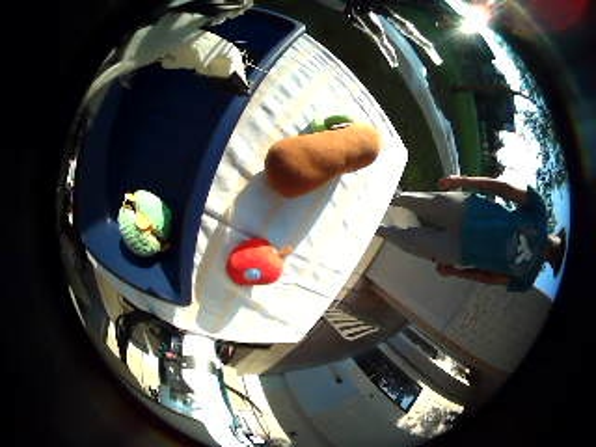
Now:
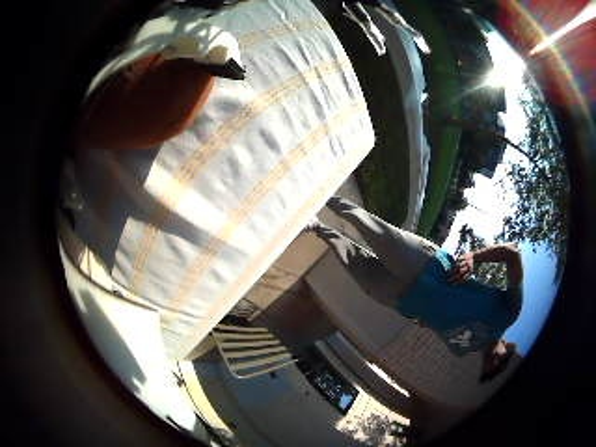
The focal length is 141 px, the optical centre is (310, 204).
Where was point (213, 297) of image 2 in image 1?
[352, 252]
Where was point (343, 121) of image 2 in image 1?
[392, 151]
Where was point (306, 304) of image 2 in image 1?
[369, 301]
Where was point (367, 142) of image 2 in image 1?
[404, 155]
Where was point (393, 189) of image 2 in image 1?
[428, 172]
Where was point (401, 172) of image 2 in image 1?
[430, 154]
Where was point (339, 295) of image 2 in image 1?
[401, 281]
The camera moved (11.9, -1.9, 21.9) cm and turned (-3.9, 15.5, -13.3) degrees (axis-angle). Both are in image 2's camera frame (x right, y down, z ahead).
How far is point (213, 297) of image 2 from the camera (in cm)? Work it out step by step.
Same point in image 1: (352, 252)
Lens distortion: too large to triangulate
Depth by eye ≈ 14.7 cm
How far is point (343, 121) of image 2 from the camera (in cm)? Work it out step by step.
Same point in image 1: (392, 151)
Lens distortion: too large to triangulate
Depth by eye ≈ 17.0 cm
